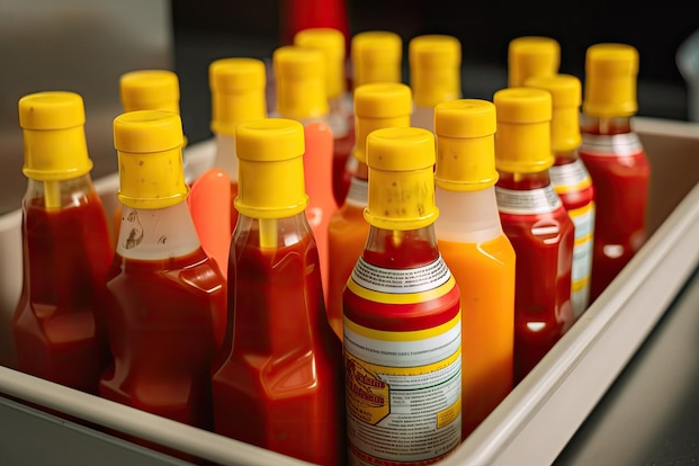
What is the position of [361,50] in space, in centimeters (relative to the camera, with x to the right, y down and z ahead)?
(1, -17, 82)

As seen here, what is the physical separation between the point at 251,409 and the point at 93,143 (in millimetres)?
491

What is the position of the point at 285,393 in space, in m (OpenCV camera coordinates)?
(-0.03, 0.08, 0.47)

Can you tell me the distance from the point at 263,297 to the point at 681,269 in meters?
0.41

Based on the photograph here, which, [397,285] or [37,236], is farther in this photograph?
[37,236]

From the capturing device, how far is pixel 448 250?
0.52m

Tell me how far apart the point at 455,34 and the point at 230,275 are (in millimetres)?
1525

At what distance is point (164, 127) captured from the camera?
0.48 metres

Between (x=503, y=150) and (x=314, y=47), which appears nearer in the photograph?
(x=503, y=150)

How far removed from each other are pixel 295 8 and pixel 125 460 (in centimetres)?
133

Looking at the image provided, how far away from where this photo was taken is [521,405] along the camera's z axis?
46 cm

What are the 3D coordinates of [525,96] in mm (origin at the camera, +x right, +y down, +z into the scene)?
(112, -87, 572)

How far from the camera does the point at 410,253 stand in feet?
1.54

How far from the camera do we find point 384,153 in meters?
0.45

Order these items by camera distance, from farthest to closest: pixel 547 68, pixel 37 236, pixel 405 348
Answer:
pixel 547 68
pixel 37 236
pixel 405 348

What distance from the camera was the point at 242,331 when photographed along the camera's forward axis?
0.48m

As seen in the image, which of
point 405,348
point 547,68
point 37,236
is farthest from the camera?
point 547,68

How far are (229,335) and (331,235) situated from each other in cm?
13

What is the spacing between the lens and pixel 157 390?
20.2 inches

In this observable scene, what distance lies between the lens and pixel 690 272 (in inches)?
30.8

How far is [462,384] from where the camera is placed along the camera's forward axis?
533 millimetres

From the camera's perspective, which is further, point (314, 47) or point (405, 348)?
point (314, 47)

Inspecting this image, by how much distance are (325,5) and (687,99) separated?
684 millimetres
